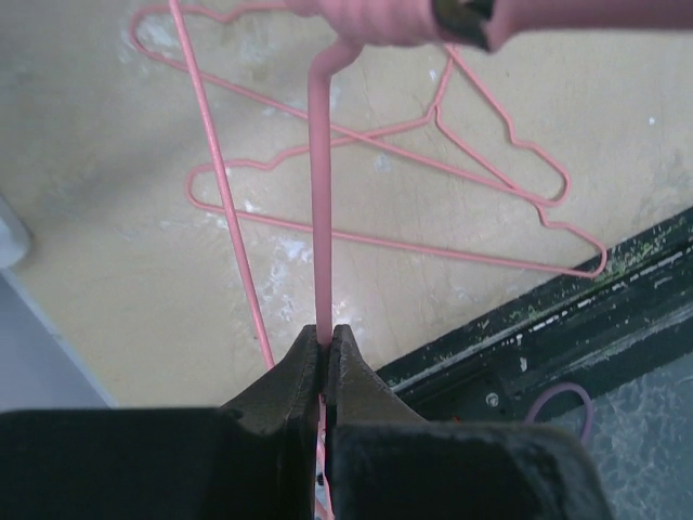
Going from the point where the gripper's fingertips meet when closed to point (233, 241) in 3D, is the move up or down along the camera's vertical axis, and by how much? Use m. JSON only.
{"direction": "up", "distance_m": 0.045}

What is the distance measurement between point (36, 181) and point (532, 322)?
18.81 inches

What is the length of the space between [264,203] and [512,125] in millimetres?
232

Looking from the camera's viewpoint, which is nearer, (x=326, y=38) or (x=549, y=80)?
(x=326, y=38)

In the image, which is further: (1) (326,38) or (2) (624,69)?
(2) (624,69)

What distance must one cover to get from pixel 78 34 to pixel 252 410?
0.38 metres

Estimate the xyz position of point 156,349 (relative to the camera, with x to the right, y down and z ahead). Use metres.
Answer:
(-0.188, 0.082, 0.403)

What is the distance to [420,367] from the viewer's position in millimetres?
434

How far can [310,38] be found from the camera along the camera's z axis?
34.4 centimetres

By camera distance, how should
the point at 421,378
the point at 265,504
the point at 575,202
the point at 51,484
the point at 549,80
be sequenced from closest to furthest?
the point at 51,484
the point at 265,504
the point at 549,80
the point at 575,202
the point at 421,378

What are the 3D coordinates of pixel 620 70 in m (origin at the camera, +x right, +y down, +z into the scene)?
(0.240, -0.172, 0.371)

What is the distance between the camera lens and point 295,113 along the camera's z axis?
1.159ft

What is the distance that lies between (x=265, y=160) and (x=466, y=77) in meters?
0.19

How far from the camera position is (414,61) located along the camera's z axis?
0.35m

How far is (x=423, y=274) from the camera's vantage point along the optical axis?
40.6 cm

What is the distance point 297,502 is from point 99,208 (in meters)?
0.38

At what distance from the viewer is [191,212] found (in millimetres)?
372

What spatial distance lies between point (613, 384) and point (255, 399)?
485mm

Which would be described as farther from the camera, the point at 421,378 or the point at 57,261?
the point at 421,378

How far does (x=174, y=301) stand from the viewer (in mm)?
392

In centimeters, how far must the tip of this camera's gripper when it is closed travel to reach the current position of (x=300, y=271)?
25.0

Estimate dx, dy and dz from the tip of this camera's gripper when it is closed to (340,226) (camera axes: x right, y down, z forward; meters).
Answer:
(-0.002, -0.058, 0.239)

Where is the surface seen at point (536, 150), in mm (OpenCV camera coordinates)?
(169, -104, 382)

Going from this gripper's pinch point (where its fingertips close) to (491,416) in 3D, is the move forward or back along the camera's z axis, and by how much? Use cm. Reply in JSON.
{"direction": "back", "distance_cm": 11.5}

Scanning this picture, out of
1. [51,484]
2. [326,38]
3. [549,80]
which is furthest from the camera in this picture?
[549,80]

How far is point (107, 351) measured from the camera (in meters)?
0.40

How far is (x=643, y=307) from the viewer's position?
0.43 metres
